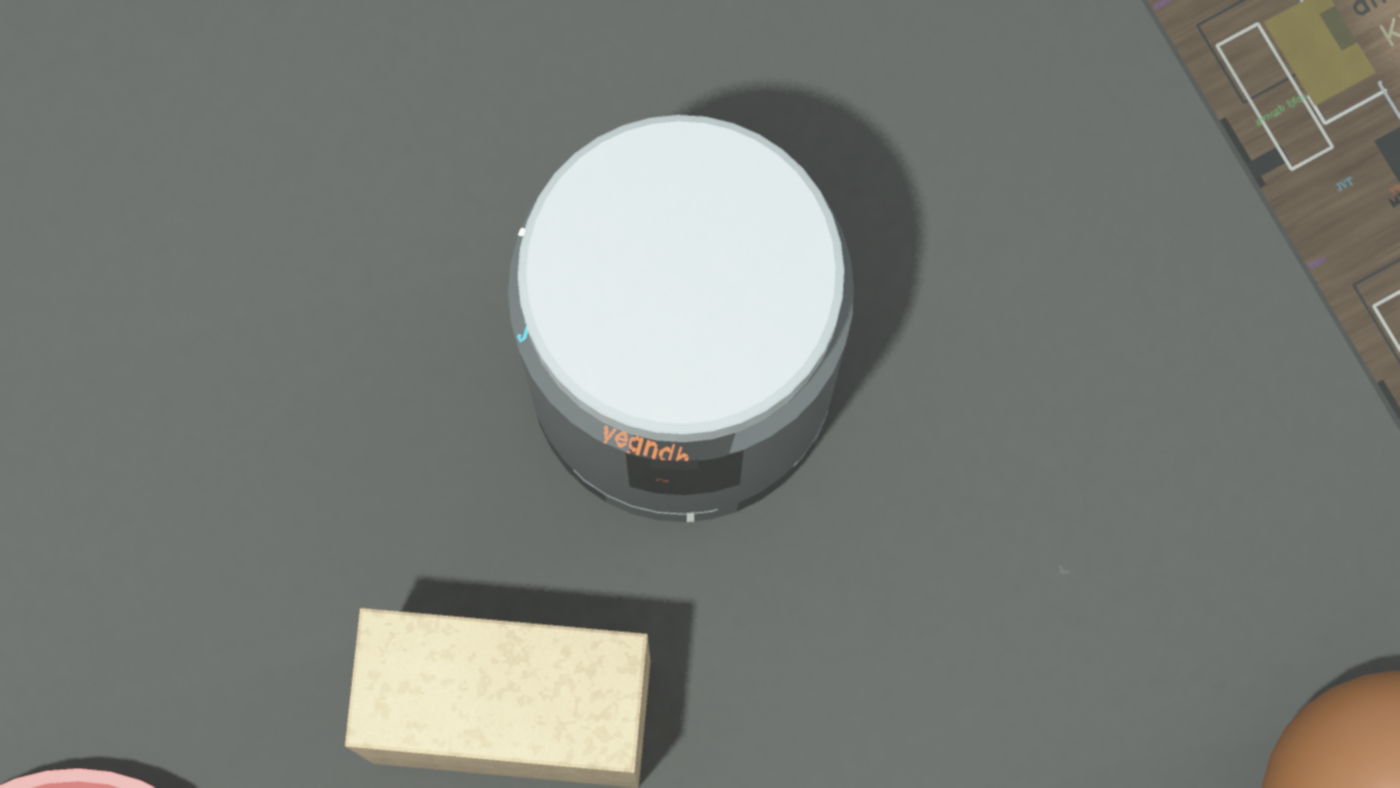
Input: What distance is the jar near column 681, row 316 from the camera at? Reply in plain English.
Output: The z-distance from the camera to the jar near column 681, row 316 is 69.3 cm.
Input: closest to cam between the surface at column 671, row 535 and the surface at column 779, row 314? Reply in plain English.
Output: The surface at column 671, row 535 and the surface at column 779, row 314 differ in depth, and the closer of them is the surface at column 779, row 314.
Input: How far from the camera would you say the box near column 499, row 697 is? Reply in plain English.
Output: The range from the camera to the box near column 499, row 697 is 73.5 cm.
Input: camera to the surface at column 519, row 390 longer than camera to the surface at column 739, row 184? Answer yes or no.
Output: Yes.
